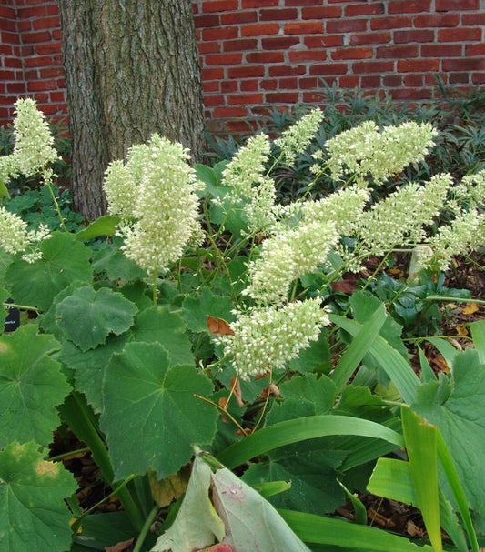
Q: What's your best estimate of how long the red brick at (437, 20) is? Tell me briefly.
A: I'd guess 0.2 m.
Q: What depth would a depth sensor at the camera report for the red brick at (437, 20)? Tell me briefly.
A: Roughly 3.9 m from the viewpoint.
